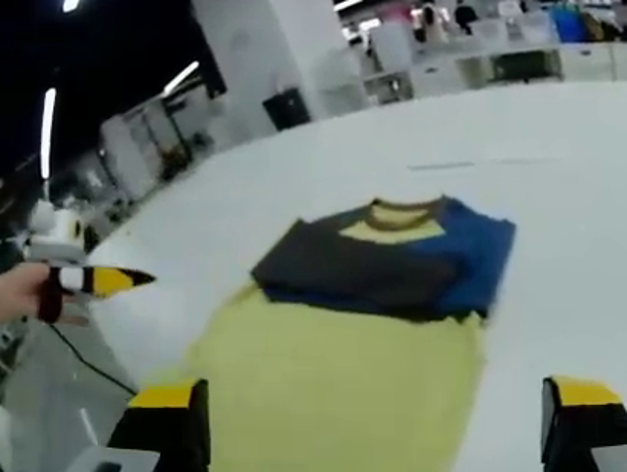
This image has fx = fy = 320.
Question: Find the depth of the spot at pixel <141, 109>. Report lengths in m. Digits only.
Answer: 5.767

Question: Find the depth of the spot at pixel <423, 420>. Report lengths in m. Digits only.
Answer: 0.208

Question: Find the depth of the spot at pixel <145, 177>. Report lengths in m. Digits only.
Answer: 6.027

